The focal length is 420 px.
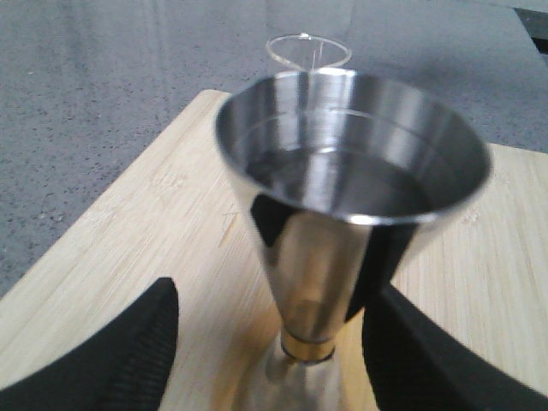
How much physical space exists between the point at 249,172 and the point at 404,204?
0.034 metres

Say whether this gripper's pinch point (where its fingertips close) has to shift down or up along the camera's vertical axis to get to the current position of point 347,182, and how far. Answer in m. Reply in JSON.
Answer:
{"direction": "up", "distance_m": 0.034}

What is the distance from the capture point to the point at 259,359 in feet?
0.532

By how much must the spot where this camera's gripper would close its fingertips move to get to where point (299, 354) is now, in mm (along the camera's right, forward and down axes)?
(7, 1, 13)

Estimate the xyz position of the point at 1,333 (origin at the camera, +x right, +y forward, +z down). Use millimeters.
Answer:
(-105, 163, 56)

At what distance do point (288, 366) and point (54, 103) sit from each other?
0.920ft

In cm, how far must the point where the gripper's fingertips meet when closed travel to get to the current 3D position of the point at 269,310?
6.5

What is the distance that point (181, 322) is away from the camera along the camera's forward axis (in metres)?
0.172

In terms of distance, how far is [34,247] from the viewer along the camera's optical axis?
21.9 centimetres

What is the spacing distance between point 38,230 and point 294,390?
0.162 meters

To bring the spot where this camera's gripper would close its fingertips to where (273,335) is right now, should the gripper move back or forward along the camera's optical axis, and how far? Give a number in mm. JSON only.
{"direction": "forward", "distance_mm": 54}

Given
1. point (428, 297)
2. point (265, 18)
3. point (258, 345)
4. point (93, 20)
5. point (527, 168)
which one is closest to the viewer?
point (258, 345)

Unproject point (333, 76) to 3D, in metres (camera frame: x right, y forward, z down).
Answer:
(0.013, 0.092, -0.024)

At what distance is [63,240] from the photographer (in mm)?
200

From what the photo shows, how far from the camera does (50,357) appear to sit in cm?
15.7

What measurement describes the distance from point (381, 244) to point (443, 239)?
16.8 cm

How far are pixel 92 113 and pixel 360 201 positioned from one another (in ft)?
0.935

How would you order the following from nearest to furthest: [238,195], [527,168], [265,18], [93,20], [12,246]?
[238,195], [12,246], [527,168], [93,20], [265,18]

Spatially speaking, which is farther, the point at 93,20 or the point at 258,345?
the point at 93,20

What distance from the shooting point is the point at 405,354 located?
8.7 cm

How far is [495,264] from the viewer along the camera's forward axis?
208 millimetres

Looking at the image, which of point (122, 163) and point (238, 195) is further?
point (122, 163)

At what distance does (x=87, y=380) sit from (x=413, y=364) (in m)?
0.059

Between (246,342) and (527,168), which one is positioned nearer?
(246,342)

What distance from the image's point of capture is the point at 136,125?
1.035ft

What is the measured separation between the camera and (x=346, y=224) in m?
0.063

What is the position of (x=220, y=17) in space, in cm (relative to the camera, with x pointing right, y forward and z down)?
(-6.6, 51.5, -20.7)
